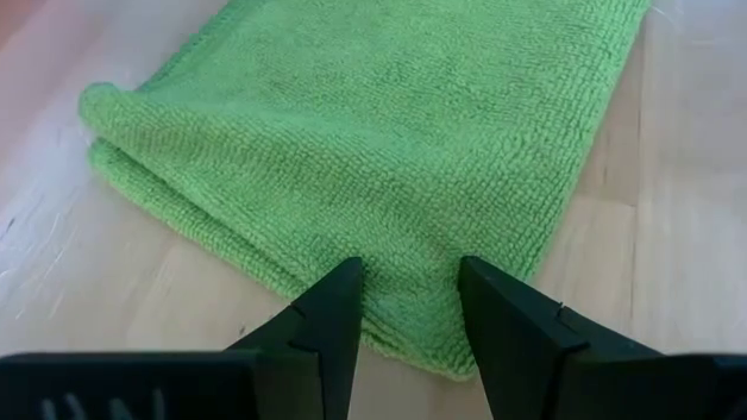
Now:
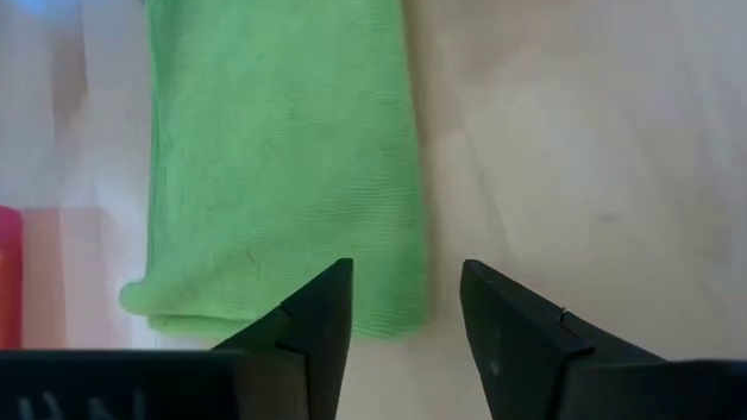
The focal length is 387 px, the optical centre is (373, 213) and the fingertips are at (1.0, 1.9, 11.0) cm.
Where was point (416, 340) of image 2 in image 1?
[447, 389]
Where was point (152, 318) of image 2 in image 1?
[99, 144]
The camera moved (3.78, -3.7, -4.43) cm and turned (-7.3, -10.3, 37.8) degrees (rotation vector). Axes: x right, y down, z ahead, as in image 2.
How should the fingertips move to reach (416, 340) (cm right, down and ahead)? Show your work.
In image 1: (447, 389)
Lens distortion: small
Without the rotation = (447, 389) rotated by (7.3, 10.3, -37.8) degrees = (596, 240)
Disparity in x = 596 − 416 = 180 px
Pixels from centre = 596 − 373 = 223 px
Depth = (focal length × move right − pixels from centre × move ahead) / disparity = (387 × 3.78 − 223 × (-4.43)) / 180 = (1462.86 − (-987.89)) / 180 = 2450.75 / 180 = 13.6 cm
Right of the camera = (x − centre x) × depth / focal length = (416 − 373) × 13.6 / 387 = 1.5 cm
Down from the camera = (y − centre y) × depth / focal length = (340 − 213) × 13.6 / 387 = 4.5 cm
Offset = (right, down, depth) − fingertips = (1.5, 4.5, 13.6) − (1.0, 1.9, 11.0) = (0.5, 2.6, 2.6) cm
Is that point where the fingertips would close? no
